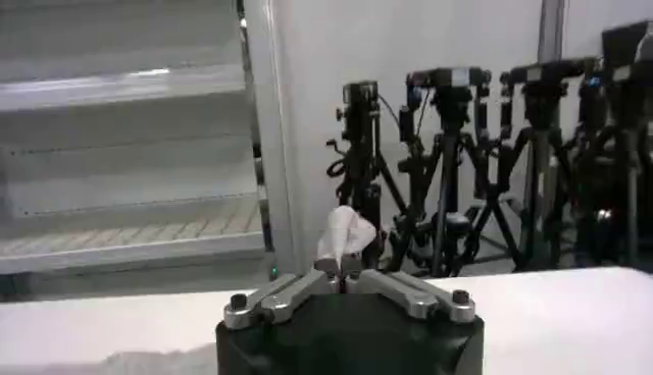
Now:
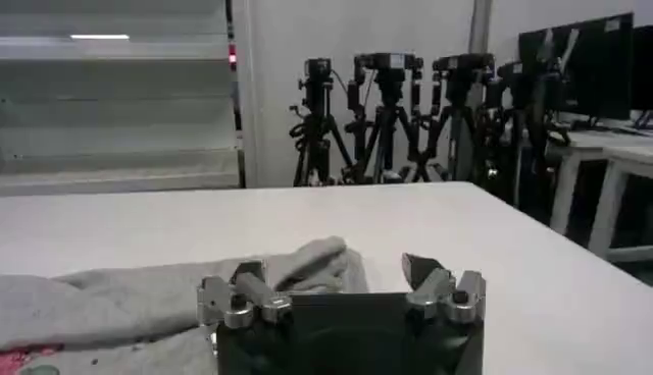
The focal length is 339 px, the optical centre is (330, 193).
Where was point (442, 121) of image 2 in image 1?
[519, 147]
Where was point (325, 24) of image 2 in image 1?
[363, 40]
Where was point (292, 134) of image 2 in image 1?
[329, 173]
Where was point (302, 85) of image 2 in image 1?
[341, 114]
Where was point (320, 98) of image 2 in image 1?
[366, 131]
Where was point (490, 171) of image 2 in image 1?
[600, 214]
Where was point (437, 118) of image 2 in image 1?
[509, 143]
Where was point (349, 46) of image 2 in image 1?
[392, 63]
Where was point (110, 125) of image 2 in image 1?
[123, 173]
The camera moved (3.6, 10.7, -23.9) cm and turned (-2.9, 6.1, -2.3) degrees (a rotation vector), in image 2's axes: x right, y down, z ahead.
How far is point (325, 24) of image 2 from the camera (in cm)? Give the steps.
Match in image 1: (363, 40)
Lens distortion: small
Without the rotation = (363, 40) rotated by (2.9, -6.1, 2.3) degrees = (334, 21)
Shift in x = 334 - 325 = 9 px, too small to triangulate
Depth by eye: about 150.0 cm
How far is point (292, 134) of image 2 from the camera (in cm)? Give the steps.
Match in image 1: (329, 173)
Lens distortion: small
Without the rotation = (329, 173) rotated by (2.9, -6.1, 2.3) degrees = (294, 155)
Shift in y = 155 - 134 = 21 px
Pixels from centre = 155 - 193 = -38 px
Depth = (focal length * move down - pixels from centre * move ahead) / shift = (339 * 10.7 - (-38) * (-23.9)) / 21 = (3627.3 - 908.2) / 21 = 2719.1 / 21 = 129.5 cm
